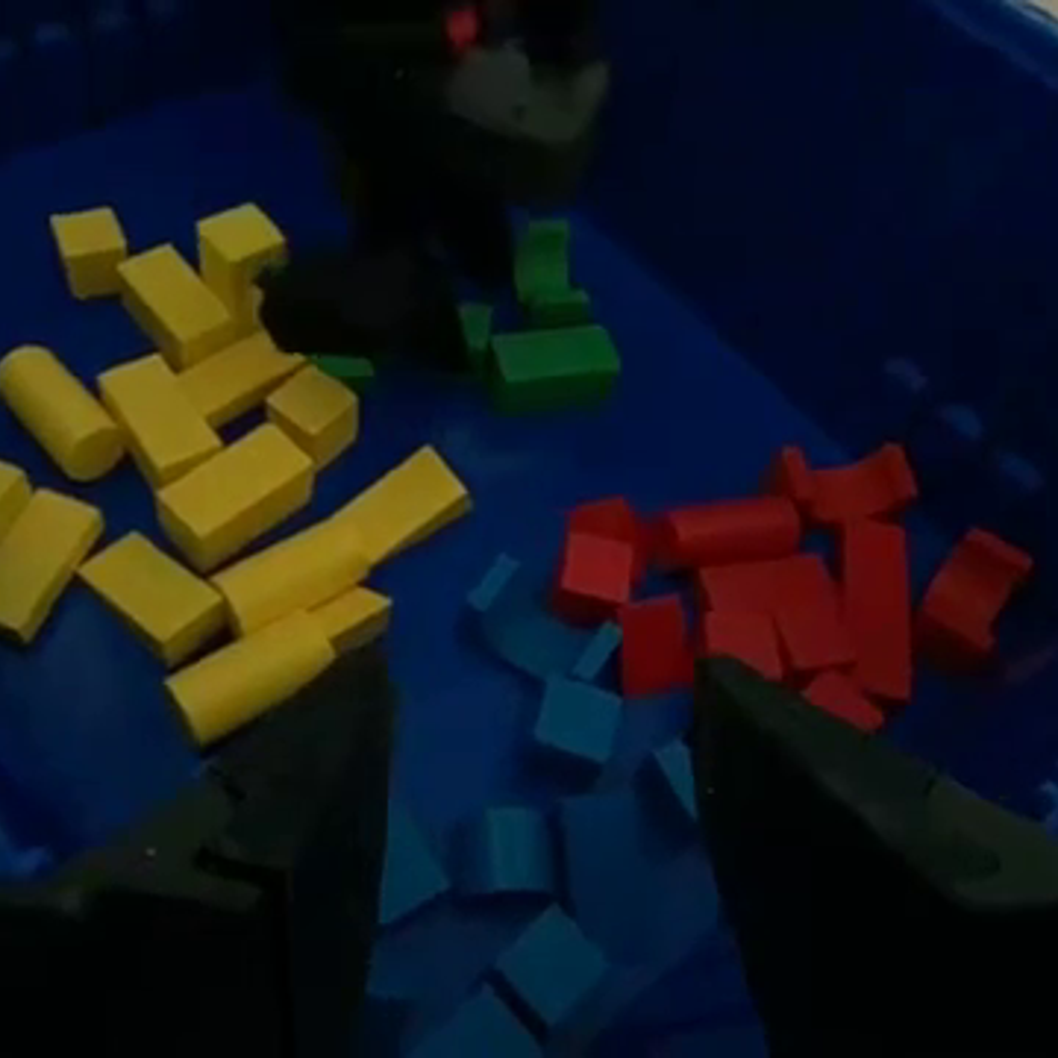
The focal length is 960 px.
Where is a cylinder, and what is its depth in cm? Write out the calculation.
Pixel: (54, 401)
Edges: (11, 354), (108, 469)
Size in pixels = √((108 - 11)² + (469 - 354)²) = 150 px
True size ≈ 6.8 cm
Depth = focal length · true size / size in pixels = 960 · 6.8 / 150 = 43.5 cm
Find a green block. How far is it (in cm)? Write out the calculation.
Pixel: (556, 365)
Edges: (495, 368), (618, 368)
Size in pixels = 618 - 495 = 123 px
True size ≈ 6.1 cm
Depth = focal length · true size / size in pixels = 960 · 6.1 / 123 = 47.6 cm
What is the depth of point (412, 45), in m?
0.34
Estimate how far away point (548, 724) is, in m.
0.36
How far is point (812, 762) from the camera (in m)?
0.08
